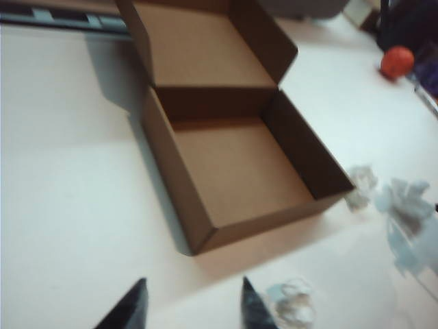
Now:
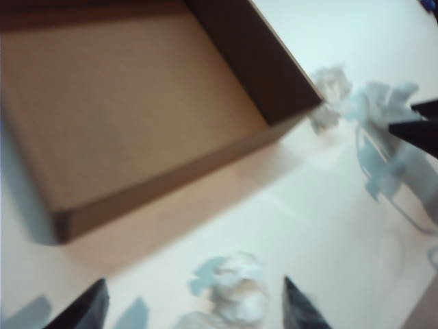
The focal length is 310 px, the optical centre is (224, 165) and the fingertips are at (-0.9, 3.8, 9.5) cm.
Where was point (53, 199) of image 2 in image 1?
[211, 220]
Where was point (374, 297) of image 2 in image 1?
out of view
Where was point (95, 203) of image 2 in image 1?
[227, 227]
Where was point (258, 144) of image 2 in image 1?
[308, 211]
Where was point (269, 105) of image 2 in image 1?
[315, 187]
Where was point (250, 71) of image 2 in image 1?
[303, 163]
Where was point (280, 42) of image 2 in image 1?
[323, 145]
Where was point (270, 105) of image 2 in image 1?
[316, 187]
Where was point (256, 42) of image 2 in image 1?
[307, 145]
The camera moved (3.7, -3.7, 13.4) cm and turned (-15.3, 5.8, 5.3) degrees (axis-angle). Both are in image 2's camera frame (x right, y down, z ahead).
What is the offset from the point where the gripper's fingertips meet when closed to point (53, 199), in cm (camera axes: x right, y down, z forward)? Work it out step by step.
Match in image 1: (211, 220)
Lens distortion: small
With the camera's turn undone = (211, 220) rotated by (15.3, -5.8, -5.3) degrees = (181, 139)
Parallax in x = 181 - 53 = 128 px
Pixels from centre = 181 - 224 = -43 px
Depth = (focal length * move right - pixels from centre * move ahead) / parallax = (310 * 3.7 - (-43) * 13.4) / 128 = (1147 - (-576.2)) / 128 = 1723.2 / 128 = 13.5 cm
Right of the camera = (x - centre x) * depth / focal length = (53 - 224) * 13.5 / 310 = -7.4 cm
Down from the camera = (y - centre y) * depth / focal length = (199 - 165) * 13.5 / 310 = 1.5 cm
From the fingertips = (right, down, depth) - fingertips = (-7.4, 1.5, 13.5) - (-0.9, 3.8, 9.5) = (-6.5, -2.3, 4.0) cm
If I closed now, would that point be between the fingertips? no
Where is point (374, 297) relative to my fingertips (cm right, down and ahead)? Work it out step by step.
Match in image 1: out of view, so can't triangulate
Depth by eye ≈ 26.7 cm
Right of the camera = (x - centre x) * depth / focal length = (374 - 224) * 26.7 / 310 = 12.9 cm
Down from the camera = (y - centre y) * depth / focal length = (297 - 165) * 26.7 / 310 = 11.4 cm
From the fingertips = (right, down, depth) - fingertips = (12.9, 11.4, 26.7) - (-0.9, 3.8, 9.5) = (13.8, 7.6, 17.2) cm
If I closed now, would that point be between the fingertips? no
